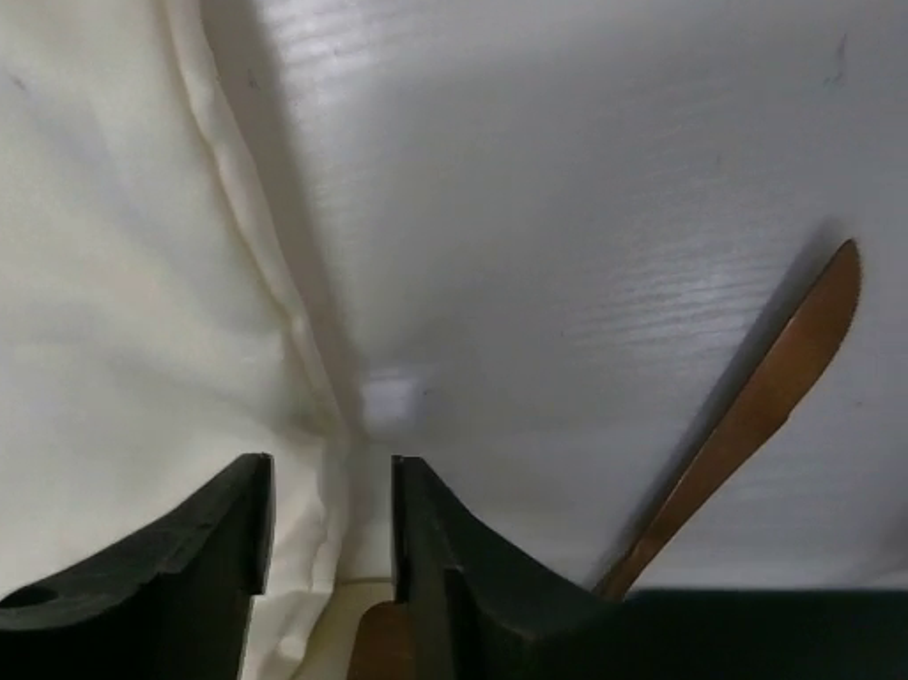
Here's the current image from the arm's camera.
Work out how far the slim copper utensil handle at column 811, row 335 is from the camera's viewpoint.
(A) 0.032 metres (B) 0.050 metres (C) 0.123 metres (D) 0.078 metres
-> (C)
Left or right of the claw is the slim copper utensil handle at column 811, row 335?
(A) right (B) left
-> (A)
